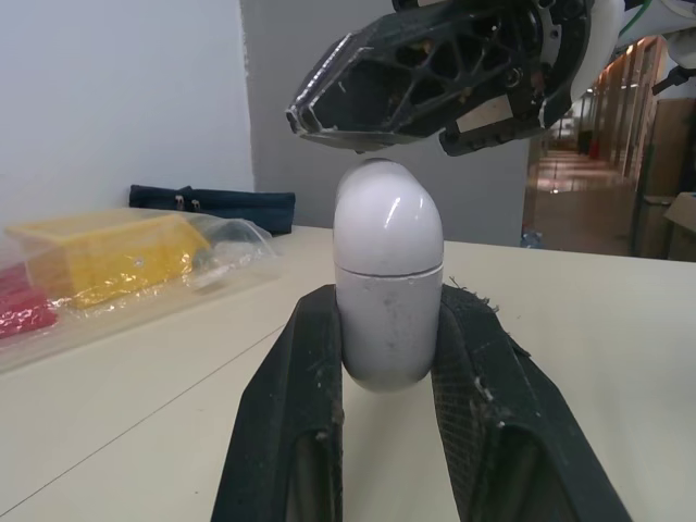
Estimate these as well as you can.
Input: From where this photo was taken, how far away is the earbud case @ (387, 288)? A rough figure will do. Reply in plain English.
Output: That's 7 cm.
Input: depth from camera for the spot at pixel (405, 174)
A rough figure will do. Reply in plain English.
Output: 8 cm.
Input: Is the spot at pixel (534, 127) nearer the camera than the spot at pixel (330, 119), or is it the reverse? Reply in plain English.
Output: It's the spot at pixel (330, 119).
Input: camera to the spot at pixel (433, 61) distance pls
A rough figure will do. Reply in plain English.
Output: Somewhere near 10 cm.
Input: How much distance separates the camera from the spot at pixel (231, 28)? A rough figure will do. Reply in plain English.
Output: Roughly 82 cm.
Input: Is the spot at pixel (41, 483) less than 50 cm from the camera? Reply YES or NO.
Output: YES
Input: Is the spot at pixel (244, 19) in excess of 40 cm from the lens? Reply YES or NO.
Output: YES
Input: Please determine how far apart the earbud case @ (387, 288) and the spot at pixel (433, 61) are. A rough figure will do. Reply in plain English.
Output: It comes to 6 cm.
